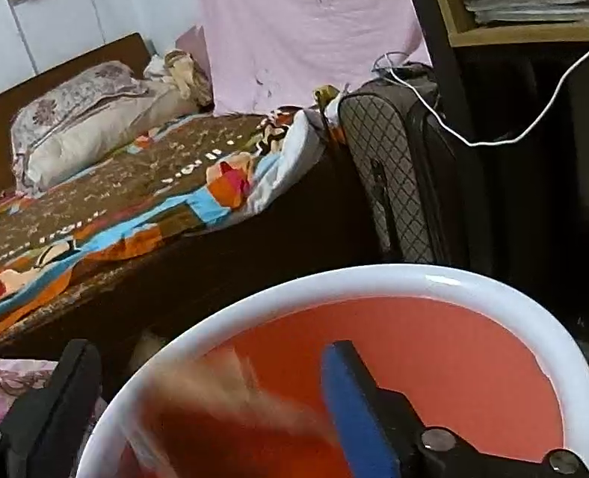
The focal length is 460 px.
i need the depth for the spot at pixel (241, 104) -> 1.637 m
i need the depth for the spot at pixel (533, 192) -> 0.713 m
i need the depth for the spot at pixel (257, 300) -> 0.331 m
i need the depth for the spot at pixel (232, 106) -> 1.674 m
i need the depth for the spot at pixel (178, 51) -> 2.098 m
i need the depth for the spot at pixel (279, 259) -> 0.791 m
